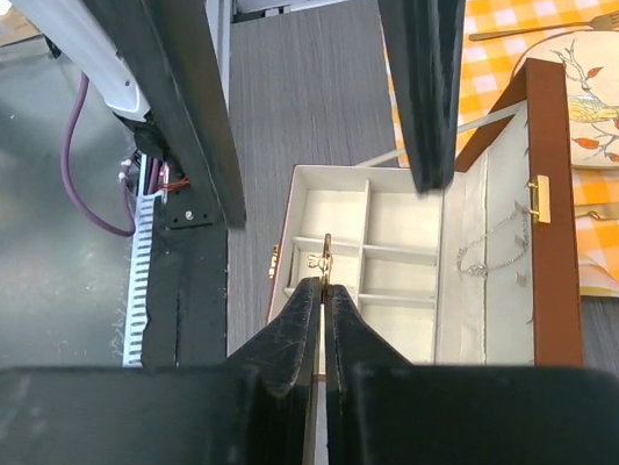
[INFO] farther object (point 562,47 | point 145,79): point 562,47
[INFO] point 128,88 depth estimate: 44cm
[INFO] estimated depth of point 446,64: 9cm
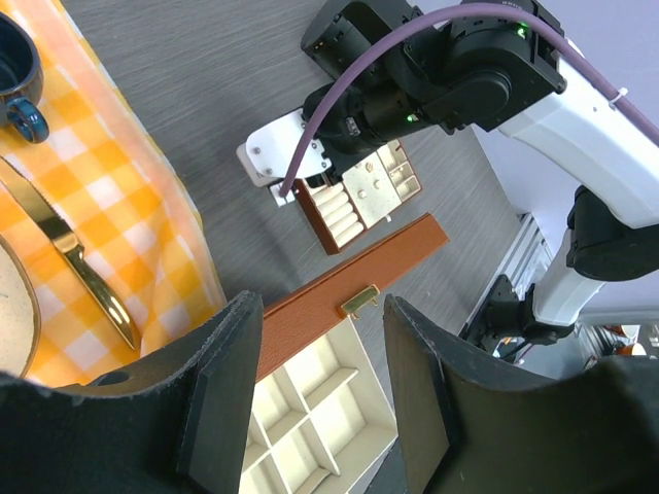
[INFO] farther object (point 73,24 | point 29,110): point 73,24
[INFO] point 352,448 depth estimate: 48cm
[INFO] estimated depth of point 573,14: 65cm
